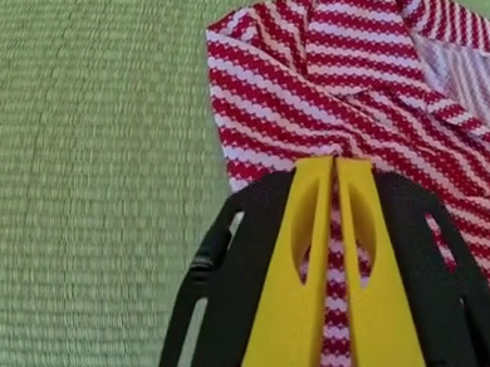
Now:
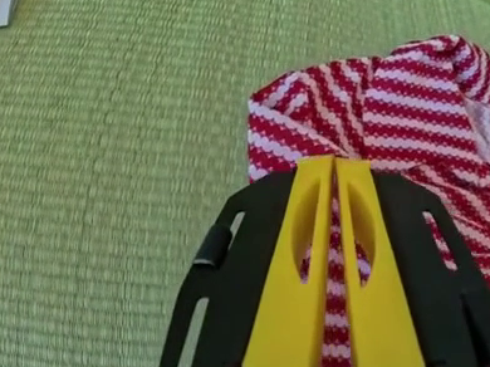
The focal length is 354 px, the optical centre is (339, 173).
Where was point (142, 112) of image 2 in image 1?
[91, 46]
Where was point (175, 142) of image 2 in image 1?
[120, 70]
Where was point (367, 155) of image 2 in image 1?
[311, 81]
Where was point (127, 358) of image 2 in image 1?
[72, 274]
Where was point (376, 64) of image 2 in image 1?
out of view
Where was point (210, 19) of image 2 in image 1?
out of view
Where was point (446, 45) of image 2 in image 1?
out of view
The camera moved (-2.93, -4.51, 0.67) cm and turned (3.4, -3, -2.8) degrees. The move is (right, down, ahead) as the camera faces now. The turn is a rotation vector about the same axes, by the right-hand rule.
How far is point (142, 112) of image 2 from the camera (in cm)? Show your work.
Match in image 1: (91, 46)
Lens distortion: too large to triangulate
Depth ≈ 21.4 cm
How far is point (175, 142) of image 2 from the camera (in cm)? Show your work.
Match in image 1: (120, 70)
Lens distortion: too large to triangulate
Depth ≈ 21.8 cm
